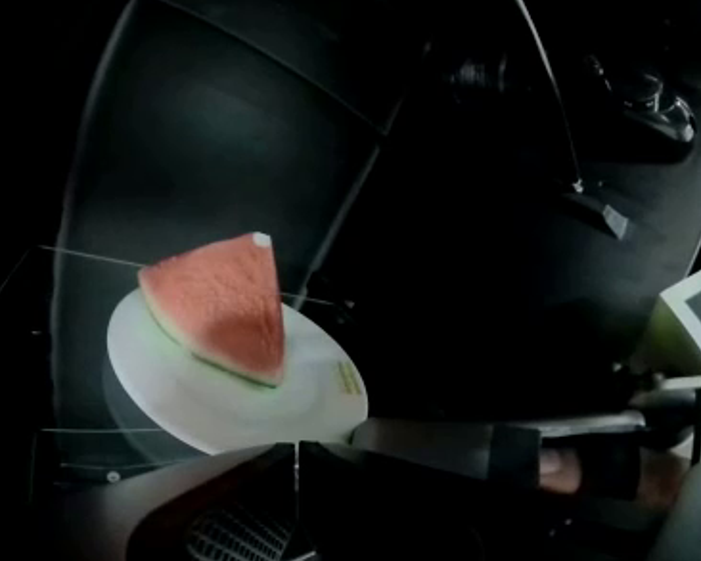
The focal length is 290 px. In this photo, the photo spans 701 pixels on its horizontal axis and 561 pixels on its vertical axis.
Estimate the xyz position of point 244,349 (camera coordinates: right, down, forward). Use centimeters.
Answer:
(-4.9, 3.2, 12.6)

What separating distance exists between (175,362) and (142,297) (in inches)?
1.79

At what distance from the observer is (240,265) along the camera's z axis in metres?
0.132

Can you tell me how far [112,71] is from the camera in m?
0.149

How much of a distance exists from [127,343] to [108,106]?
200 mm

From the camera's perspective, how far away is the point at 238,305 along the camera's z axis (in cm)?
12.8

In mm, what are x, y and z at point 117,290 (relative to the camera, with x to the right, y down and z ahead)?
(-219, 7, 222)

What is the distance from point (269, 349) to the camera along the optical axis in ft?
0.426

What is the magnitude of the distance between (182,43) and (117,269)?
208 millimetres

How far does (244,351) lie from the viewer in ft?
0.412

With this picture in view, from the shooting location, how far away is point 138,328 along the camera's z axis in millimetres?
109

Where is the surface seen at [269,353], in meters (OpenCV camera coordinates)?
(-0.038, 0.035, 0.130)

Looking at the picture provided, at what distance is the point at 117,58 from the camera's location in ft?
0.480

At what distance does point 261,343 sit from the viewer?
0.129m

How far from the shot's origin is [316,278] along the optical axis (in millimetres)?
364
